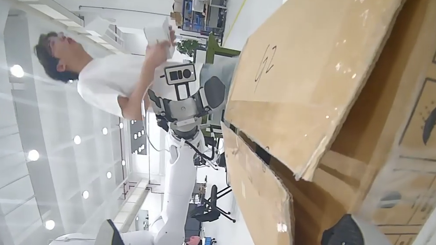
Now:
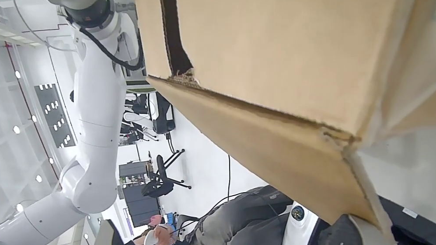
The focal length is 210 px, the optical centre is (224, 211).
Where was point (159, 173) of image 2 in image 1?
[210, 200]
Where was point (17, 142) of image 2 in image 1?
[102, 141]
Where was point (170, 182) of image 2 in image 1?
[218, 211]
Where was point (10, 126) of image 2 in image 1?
[100, 127]
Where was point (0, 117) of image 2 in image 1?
[96, 118]
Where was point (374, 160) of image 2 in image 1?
out of view
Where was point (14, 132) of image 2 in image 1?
[102, 133]
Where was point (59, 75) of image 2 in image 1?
hidden
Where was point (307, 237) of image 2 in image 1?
out of view
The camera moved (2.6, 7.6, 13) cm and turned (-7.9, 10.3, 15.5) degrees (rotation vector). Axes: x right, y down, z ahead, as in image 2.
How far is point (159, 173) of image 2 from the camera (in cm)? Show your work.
Same point in image 1: (210, 200)
Lens distortion: small
With the camera's turn undone = (210, 200) rotated by (7.9, -10.3, -15.5) degrees = (164, 180)
Disparity in y = 180 − 173 = 7 px, too small to triangulate
Estimated depth ≈ 300.6 cm
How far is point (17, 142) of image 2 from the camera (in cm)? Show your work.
Same point in image 1: (102, 141)
Lens distortion: too large to triangulate
Estimated depth ≈ 497.9 cm
